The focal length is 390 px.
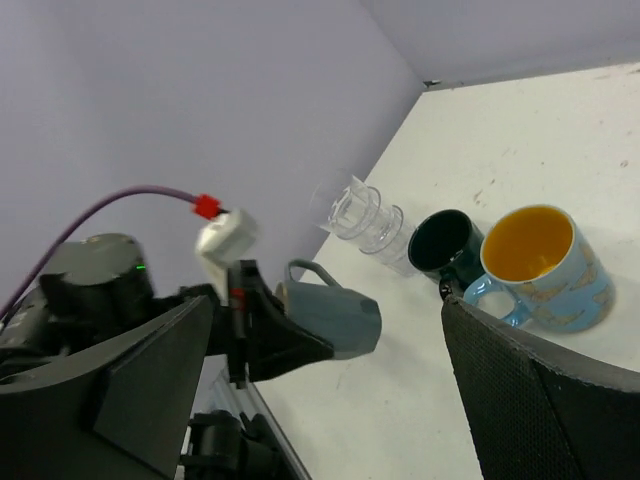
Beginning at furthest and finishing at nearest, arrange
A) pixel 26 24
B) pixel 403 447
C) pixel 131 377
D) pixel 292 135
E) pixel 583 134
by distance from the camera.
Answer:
pixel 292 135 → pixel 26 24 → pixel 583 134 → pixel 403 447 → pixel 131 377

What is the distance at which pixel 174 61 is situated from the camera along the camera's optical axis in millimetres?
657

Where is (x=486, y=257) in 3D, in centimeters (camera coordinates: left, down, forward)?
(-15.4, 1.1, 38.1)

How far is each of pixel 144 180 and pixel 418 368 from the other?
1.771 ft

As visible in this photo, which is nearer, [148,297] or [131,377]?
[131,377]

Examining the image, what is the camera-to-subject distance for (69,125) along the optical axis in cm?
61.0

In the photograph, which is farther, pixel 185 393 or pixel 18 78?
pixel 18 78

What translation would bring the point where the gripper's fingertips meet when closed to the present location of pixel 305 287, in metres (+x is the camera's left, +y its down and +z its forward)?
(0.021, 0.024, 0.248)

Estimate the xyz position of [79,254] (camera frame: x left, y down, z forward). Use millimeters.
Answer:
(182, 6, 285)

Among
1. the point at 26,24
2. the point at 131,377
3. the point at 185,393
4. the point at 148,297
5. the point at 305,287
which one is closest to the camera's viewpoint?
the point at 131,377

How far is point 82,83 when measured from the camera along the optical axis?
0.60 metres

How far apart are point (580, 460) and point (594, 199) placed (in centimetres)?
47.8

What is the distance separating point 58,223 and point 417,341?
0.59m

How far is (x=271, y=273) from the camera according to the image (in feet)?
2.73

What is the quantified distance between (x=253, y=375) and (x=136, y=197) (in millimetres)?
466

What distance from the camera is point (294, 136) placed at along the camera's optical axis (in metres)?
0.79

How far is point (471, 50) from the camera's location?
719 millimetres

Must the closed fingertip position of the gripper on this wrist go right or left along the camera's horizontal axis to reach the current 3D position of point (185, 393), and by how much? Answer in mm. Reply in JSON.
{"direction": "left", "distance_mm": 42}

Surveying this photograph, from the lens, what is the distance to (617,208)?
0.43 m

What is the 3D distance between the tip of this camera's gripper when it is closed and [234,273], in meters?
0.19

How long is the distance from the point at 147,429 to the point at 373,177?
761 mm

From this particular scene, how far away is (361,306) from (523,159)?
342 mm

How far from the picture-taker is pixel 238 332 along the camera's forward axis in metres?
0.33

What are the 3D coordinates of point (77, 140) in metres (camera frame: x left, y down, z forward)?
(0.399, -0.168, 0.619)

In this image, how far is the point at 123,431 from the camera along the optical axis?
8.4cm

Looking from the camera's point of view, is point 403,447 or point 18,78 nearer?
point 403,447

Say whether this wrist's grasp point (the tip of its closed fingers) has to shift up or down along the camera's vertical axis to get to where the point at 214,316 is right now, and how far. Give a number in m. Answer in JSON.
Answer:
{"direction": "down", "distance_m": 0.041}
